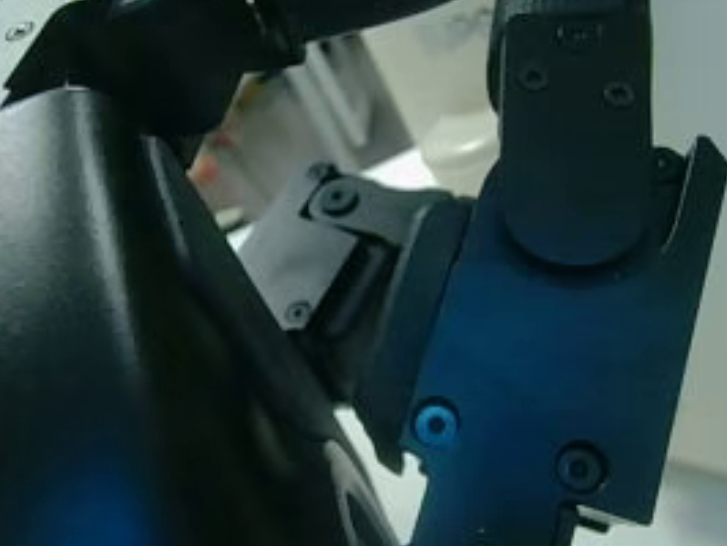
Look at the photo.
- How far is the spot at (x=504, y=293) from me, looking through this camera? Report lengths in cm.
- 5.8 cm
- How far is the spot at (x=558, y=217) from me, looking through this camera? Report lengths in cm.
- 5.8 cm
- How far is the spot at (x=676, y=520) from me, looking through this camera? Report lengths in cm.
- 23.5 cm
- How far is the spot at (x=550, y=298) from me, looking through this camera? Report lengths in cm.
- 5.8 cm
- How far is the spot at (x=657, y=541) from me, looking through this camera? Report lengths in cm.
- 23.2 cm
- How far is the spot at (x=433, y=69) from me, looking through this camera? Report lengths in cm.
- 21.3 cm
- How far away does the spot at (x=695, y=85) sit from the point where this was shot? Report lengths in cm.
- 16.1 cm
